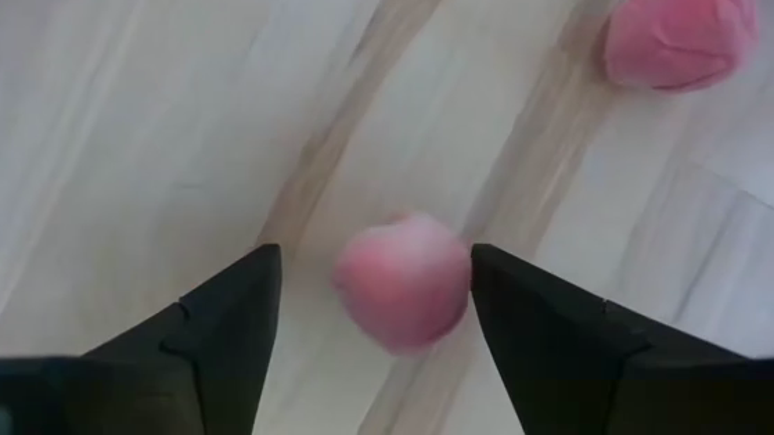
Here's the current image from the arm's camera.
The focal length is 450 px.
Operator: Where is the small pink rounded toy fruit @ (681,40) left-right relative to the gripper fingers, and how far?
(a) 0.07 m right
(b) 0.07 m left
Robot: a
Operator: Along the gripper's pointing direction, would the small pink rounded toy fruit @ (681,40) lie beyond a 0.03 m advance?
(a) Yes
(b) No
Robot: b
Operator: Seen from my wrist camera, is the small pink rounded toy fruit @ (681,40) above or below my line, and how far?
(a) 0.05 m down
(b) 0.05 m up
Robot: b
